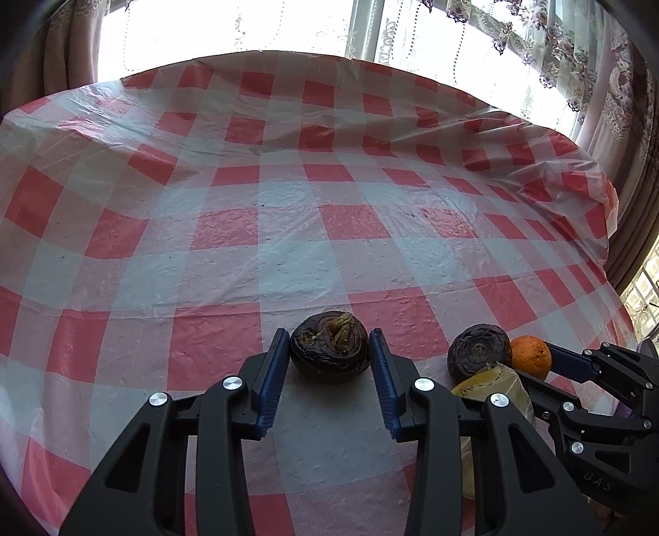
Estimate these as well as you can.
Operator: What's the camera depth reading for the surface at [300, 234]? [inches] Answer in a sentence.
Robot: By my estimate, the surface at [300, 234] is 8.0 inches from the camera.
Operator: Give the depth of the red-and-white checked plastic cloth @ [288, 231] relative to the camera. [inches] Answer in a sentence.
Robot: The red-and-white checked plastic cloth @ [288, 231] appears at a camera distance of 8.0 inches.
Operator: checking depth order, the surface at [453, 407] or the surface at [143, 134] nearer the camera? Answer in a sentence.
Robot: In this photo, of the surface at [453, 407] and the surface at [143, 134], the one closer to the camera is the surface at [453, 407].
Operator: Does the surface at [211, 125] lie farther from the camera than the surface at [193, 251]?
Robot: yes
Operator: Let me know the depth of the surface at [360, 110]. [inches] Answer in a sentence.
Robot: The camera sees the surface at [360, 110] at a depth of 15.2 inches.
